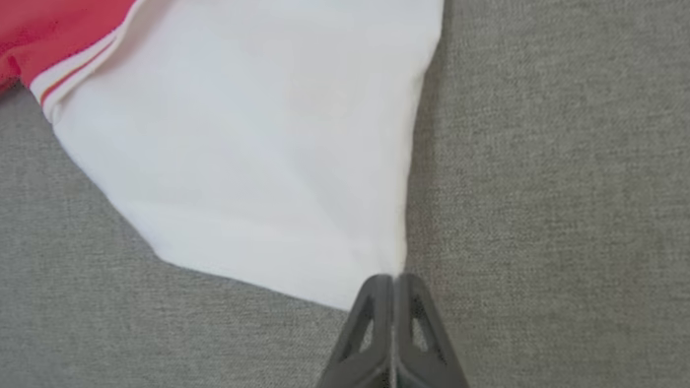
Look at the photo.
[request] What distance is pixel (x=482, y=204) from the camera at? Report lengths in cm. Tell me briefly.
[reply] 12.6 cm, roughly.
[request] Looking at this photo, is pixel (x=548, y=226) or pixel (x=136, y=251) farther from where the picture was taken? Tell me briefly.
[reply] It would be pixel (x=136, y=251).
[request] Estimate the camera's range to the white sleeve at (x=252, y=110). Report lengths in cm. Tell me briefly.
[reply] The depth is 15.4 cm.
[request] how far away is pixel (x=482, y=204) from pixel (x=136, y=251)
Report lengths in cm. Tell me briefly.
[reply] 11.6 cm or so.
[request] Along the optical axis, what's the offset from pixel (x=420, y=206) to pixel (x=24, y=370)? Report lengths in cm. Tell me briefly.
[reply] Pixel (x=24, y=370) is 6.2 cm farther back.
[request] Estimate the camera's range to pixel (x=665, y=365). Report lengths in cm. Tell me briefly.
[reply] Approximately 10.7 cm.
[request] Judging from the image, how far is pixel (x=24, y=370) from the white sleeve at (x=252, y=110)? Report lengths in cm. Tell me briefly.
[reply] Just about 14.1 cm.
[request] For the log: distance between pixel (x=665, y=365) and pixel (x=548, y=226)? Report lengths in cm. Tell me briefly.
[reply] About 4.5 cm, straight-line.
